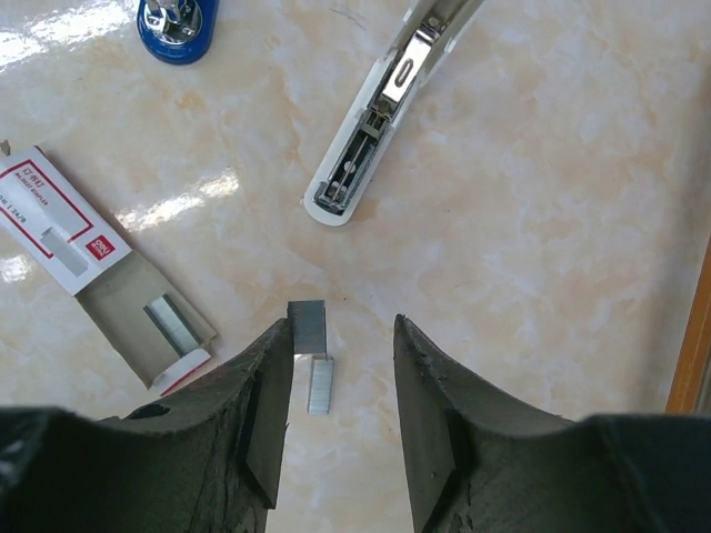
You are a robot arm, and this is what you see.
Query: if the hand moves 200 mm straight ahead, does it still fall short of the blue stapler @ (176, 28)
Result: nope
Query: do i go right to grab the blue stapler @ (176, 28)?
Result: nope
